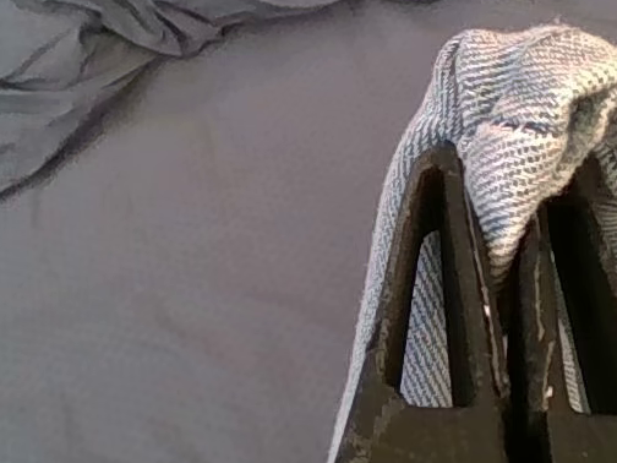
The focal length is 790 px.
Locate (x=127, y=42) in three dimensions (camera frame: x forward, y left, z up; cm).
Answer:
(66.8, 14.8, 15.7)

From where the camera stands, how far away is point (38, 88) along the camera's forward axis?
0.638 meters

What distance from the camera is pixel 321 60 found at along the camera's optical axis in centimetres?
65.4

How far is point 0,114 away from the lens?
0.635 metres

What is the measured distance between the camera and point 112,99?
26.63 inches

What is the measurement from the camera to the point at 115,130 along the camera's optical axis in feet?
2.163

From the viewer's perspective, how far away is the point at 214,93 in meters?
0.660

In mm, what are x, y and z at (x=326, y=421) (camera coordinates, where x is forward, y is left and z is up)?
(481, -12, -113)

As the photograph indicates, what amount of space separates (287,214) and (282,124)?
0.088 meters

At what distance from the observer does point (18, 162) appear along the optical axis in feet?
2.101

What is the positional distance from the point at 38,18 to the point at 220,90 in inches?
5.77

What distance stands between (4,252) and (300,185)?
224 millimetres

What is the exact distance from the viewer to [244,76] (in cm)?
66.4

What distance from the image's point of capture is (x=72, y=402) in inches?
21.15

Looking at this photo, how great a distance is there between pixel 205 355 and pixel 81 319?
0.327 ft

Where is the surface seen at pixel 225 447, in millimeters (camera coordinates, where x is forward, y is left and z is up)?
(492, 48, -129)

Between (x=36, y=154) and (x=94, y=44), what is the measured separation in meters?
0.100
